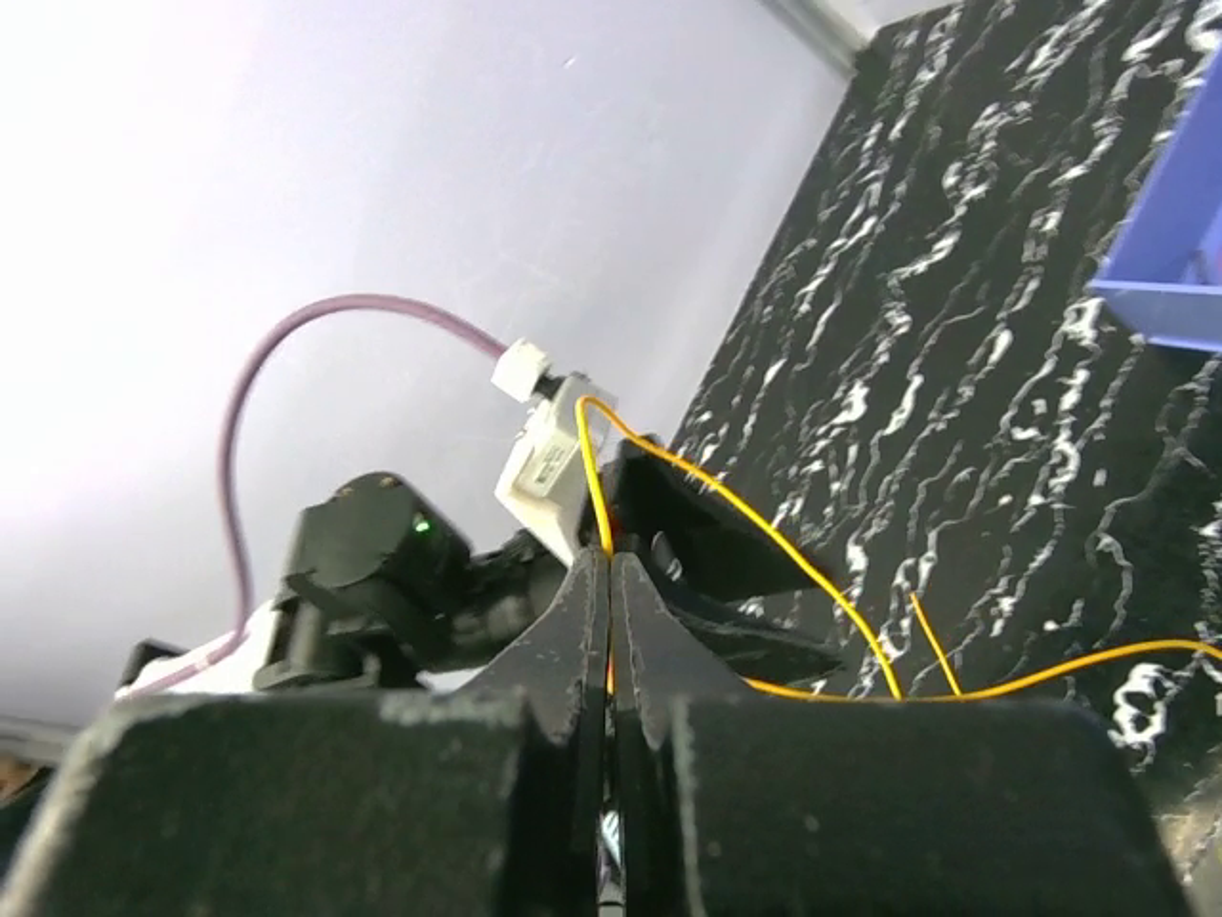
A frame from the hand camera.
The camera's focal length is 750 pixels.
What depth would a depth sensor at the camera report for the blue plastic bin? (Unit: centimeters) 44.0 centimetres
